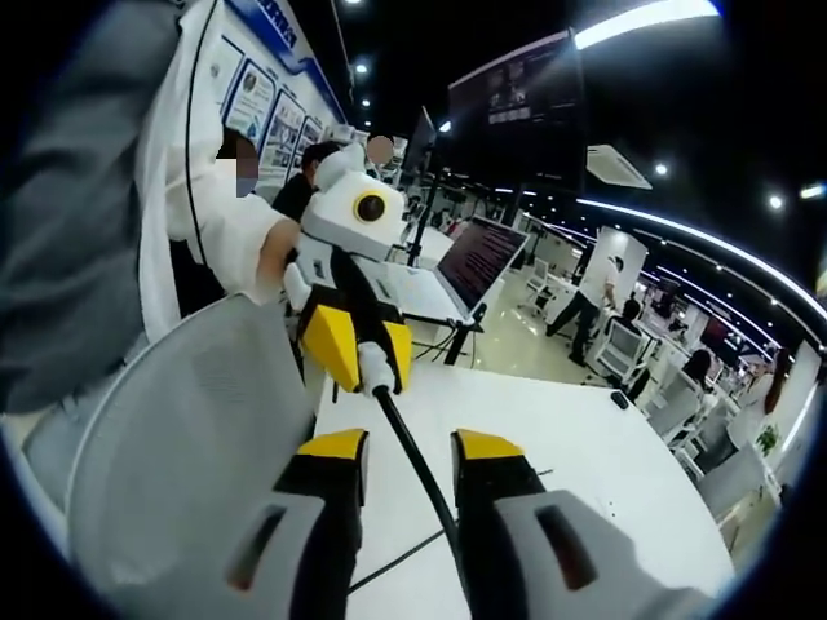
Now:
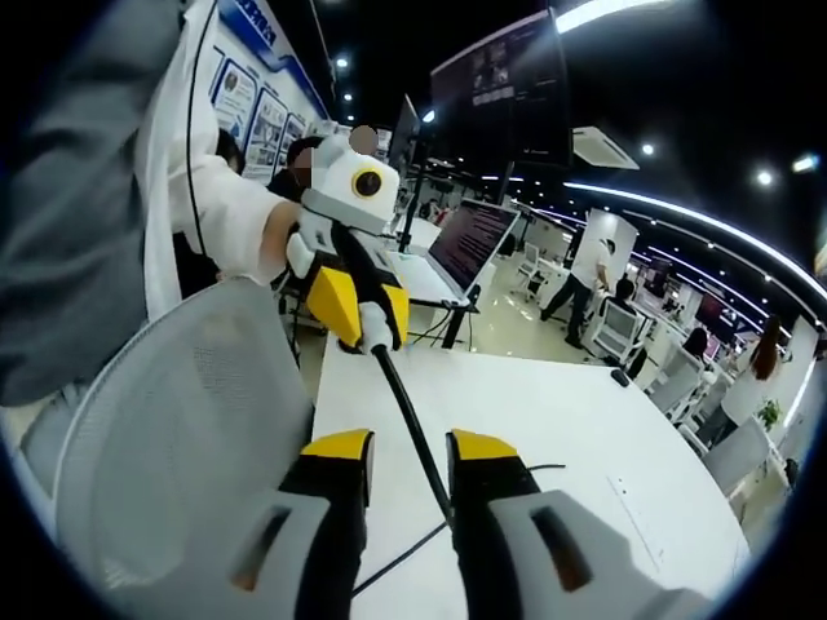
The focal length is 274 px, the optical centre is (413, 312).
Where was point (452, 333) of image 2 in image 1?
[456, 349]
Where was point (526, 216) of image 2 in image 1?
[537, 230]
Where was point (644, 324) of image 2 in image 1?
[648, 345]
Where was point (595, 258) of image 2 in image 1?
[603, 277]
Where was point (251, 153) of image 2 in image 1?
[266, 153]
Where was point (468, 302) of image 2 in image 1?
[473, 322]
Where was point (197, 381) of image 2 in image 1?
[201, 392]
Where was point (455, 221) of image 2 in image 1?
[465, 238]
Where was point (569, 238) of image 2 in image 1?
[579, 254]
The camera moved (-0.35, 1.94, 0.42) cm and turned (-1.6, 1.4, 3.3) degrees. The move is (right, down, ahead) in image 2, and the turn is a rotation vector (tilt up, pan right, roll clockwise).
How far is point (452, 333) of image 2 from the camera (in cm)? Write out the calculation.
Same point in image 1: (456, 349)
Lens distortion: small
Without the rotation = (456, 349) rotated by (1.6, -1.4, -3.3) degrees = (451, 339)
Shift in y = 339 - 333 = 6 px, too small to triangulate
Depth ≈ 84.1 cm
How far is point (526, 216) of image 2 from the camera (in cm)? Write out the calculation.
Same point in image 1: (537, 230)
Lens distortion: too large to triangulate
Depth ≈ 500.4 cm
